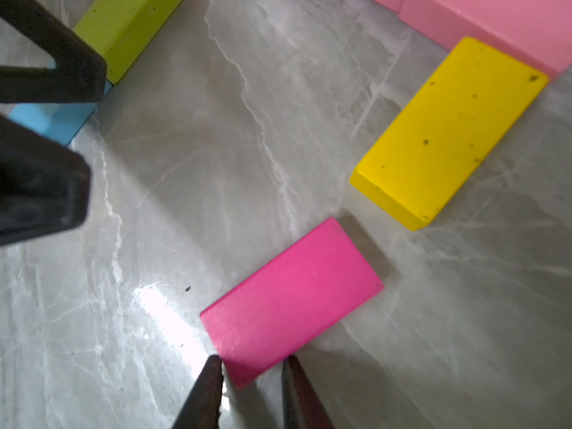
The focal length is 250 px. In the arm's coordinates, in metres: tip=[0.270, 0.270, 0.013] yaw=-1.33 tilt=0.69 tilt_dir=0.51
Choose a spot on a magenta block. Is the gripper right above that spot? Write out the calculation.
Magenta block: pixel (293, 298)
Where the gripper would land: (253, 370)
Offset right in the image ≈ 0.016 m
Offset up in the image ≈ 0.025 m
Image right, in the arm's axes = (cos(yaw), sin(yaw)) = (cos(-1.33), sin(-1.33)) = (0.238, -0.971)
Image up, in the arm's axes = (-sin(yaw), cos(yaw)) = (0.971, 0.238)
Move = offset right * image right + offset up * image up = 0.016 * (0.238, -0.971) + 0.025 * (0.971, 0.238) = (0.028, -0.010) m
Target = tip + move = (0.270, 0.270) + (0.028, -0.010) = (0.298, 0.260) m
Distance to move = sqrt(0.028^2 + (-0.010)^2) = 0.030 m
Lined up (within 0.02 m)? 0.030 >= 0.02, so no
